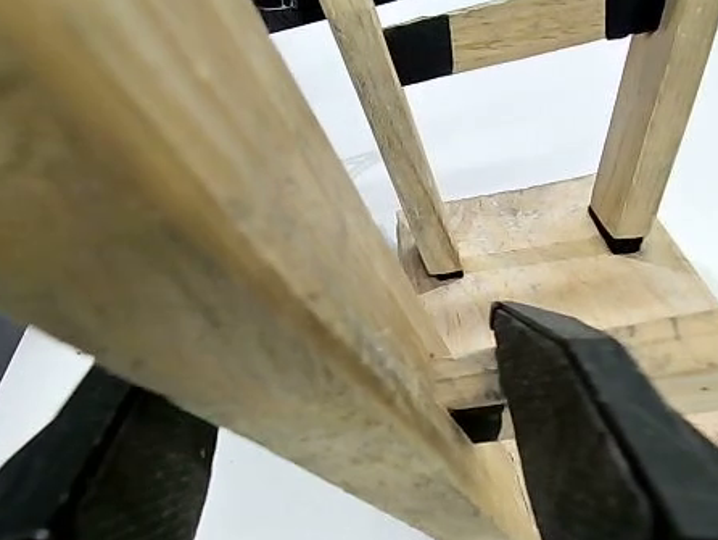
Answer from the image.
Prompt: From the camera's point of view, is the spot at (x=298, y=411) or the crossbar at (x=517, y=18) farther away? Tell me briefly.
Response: The crossbar at (x=517, y=18) is farther.

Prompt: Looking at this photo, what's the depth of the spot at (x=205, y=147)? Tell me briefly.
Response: The spot at (x=205, y=147) sits about 1.8 in away.

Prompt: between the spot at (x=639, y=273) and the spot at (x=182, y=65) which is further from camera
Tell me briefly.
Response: Looks like the spot at (x=639, y=273).

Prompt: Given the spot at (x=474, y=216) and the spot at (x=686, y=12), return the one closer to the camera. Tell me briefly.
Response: The spot at (x=686, y=12) is closer to the camera.

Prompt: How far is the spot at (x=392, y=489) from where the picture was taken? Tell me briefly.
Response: Roughly 3.4 in from the viewpoint.

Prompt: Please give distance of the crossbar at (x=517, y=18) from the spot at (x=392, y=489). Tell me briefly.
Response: Best guess: 7.6 in.

